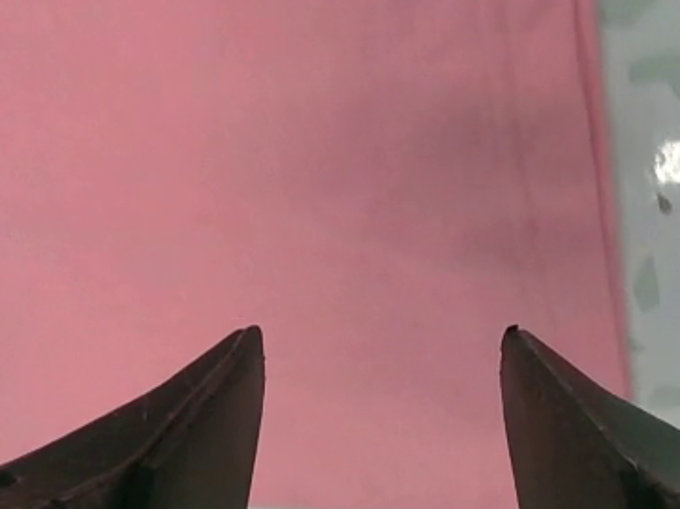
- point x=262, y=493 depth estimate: 27 centimetres
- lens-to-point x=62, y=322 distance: 26 centimetres
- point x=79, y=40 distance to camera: 21 centimetres
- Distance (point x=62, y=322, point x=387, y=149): 13 centimetres
